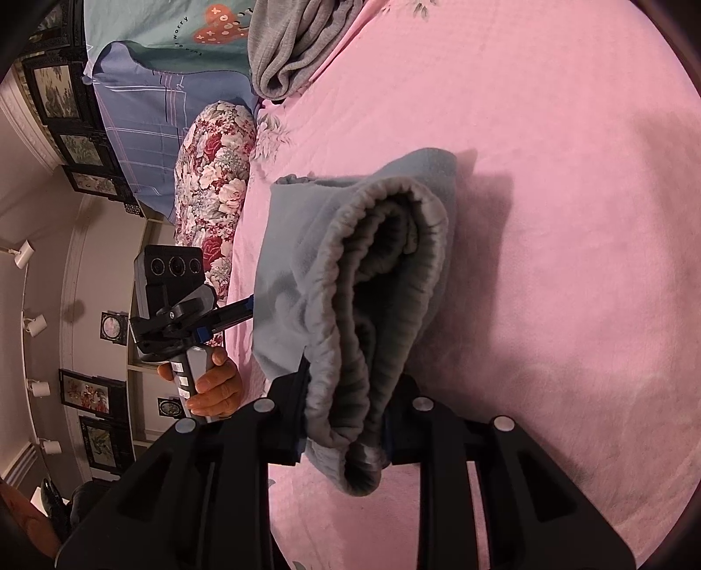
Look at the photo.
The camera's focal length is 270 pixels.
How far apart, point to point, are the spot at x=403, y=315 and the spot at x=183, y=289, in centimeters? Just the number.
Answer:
25.2
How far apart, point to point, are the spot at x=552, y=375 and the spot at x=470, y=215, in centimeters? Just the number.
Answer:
6.8
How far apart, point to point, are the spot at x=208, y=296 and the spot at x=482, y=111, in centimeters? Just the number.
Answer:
18.9
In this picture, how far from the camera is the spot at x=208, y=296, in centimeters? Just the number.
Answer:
15.9
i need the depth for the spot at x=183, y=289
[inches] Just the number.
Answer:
9.7
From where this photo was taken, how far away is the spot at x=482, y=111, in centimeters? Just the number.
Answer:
9.5
